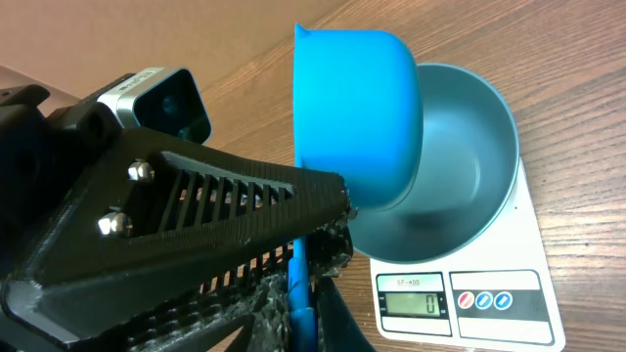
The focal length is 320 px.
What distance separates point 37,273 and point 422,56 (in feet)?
1.366

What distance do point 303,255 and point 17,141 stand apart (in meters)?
0.082

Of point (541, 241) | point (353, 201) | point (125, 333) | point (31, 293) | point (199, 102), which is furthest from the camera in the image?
point (541, 241)

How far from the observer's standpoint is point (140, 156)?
0.317 ft

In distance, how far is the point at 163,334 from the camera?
0.307 ft

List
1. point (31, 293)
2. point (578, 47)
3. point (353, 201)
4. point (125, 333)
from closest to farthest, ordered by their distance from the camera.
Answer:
1. point (31, 293)
2. point (125, 333)
3. point (353, 201)
4. point (578, 47)

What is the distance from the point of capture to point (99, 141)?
98mm

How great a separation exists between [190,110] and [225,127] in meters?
0.478

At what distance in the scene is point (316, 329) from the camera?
0.068m

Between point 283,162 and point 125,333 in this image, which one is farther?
point 283,162

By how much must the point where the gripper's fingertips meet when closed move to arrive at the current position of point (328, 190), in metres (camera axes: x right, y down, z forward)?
(0.006, -0.030, 0.001)

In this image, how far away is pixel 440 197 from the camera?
0.982 ft

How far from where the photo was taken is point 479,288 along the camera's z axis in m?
0.271

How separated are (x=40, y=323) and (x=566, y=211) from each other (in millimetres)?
337

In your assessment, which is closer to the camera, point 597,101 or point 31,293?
point 31,293

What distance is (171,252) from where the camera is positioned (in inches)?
2.91

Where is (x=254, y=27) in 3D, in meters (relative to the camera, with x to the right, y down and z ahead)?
(-0.097, -0.256, 0.553)

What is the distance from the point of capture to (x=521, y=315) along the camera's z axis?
25.0 cm

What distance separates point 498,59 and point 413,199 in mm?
177

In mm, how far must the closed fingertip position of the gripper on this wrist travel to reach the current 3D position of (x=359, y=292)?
287

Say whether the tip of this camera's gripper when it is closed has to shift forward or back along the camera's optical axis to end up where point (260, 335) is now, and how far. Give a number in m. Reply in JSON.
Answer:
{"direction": "back", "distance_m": 0.036}

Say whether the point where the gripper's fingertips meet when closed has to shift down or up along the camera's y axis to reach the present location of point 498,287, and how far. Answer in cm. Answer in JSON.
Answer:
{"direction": "down", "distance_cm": 6.0}

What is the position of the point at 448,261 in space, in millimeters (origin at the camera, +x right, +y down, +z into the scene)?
(127, 80, 290)

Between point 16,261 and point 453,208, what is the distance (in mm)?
295

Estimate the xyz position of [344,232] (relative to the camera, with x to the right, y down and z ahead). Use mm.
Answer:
(12, 20, 110)

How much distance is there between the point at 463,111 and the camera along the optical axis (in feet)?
0.925

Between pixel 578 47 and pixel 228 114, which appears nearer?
pixel 578 47
